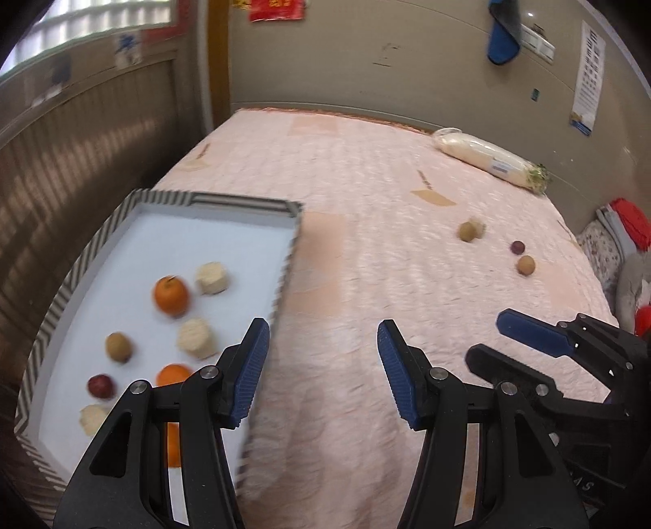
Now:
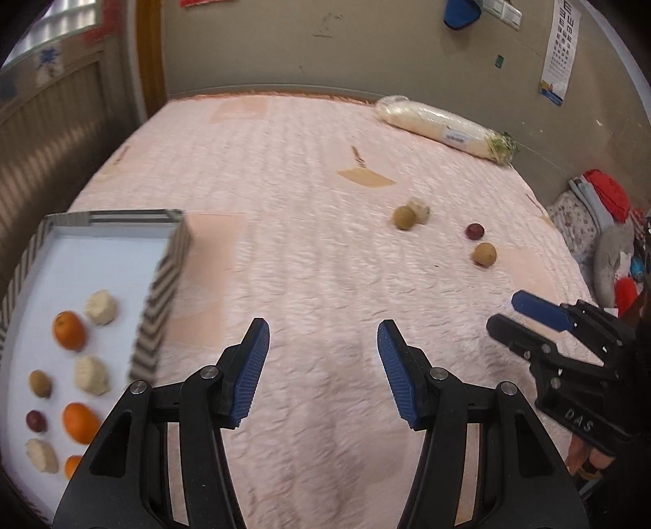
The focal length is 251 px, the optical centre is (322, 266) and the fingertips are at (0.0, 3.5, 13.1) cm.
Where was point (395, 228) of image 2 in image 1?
[460, 239]
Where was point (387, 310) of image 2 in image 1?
[460, 298]
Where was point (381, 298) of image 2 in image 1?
[455, 289]
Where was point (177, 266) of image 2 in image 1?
[295, 249]
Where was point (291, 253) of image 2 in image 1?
[388, 249]
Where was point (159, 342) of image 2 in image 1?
[280, 311]
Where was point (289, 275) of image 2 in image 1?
[388, 266]
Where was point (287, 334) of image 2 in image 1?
[390, 309]
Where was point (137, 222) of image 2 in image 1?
[249, 209]
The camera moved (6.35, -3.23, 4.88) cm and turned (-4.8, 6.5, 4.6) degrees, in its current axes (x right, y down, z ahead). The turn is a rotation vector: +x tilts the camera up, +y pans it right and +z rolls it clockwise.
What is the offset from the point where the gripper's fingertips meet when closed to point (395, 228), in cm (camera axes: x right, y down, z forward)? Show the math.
In image 1: (460, 239)
Lens distortion: too large to triangulate
Estimated depth ≈ 25.3 cm
Right of the camera ≈ 7.7 cm
Down from the camera ≈ -4.0 cm
From the fingertips = (right, down, depth) - fingertips = (7.7, -4.0, 25.3) - (0.0, 3.5, 13.1) = (7.7, -7.5, 12.2) cm
Between the fingers? no
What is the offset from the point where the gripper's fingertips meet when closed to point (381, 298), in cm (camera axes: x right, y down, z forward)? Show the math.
In image 1: (455, 289)
Lens distortion: too large to triangulate
Estimated depth ≈ 20.1 cm
Right of the camera ≈ 4.9 cm
Down from the camera ≈ 2.6 cm
From the fingertips = (right, down, depth) - fingertips = (4.9, 2.6, 20.1) - (0.0, 3.5, 13.1) = (4.9, -0.9, 7.0) cm
Between the fingers? no
